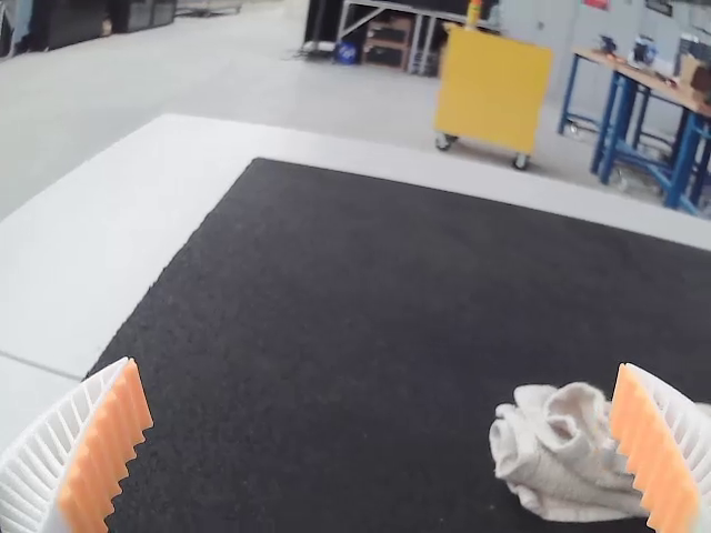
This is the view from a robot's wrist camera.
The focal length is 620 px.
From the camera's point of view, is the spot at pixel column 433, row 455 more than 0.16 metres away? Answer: Yep
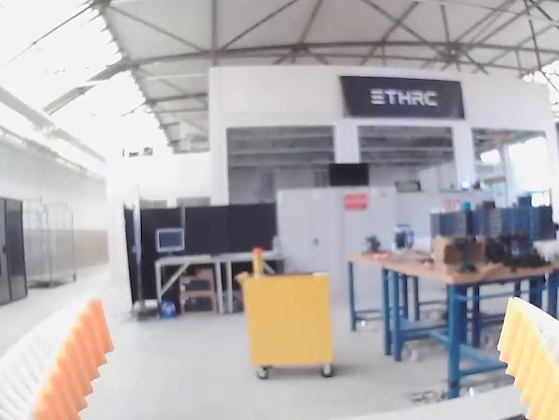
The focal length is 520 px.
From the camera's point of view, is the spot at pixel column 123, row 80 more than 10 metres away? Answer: Nope
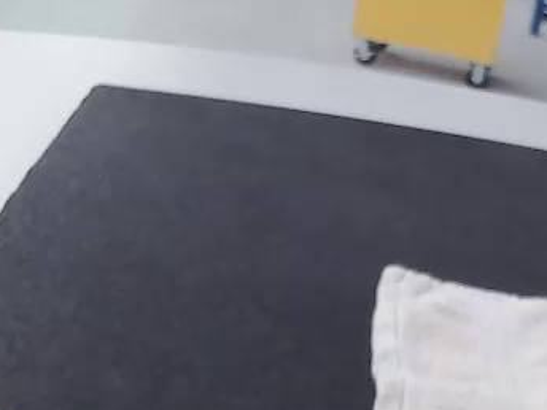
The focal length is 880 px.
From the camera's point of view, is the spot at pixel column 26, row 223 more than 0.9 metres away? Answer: Nope
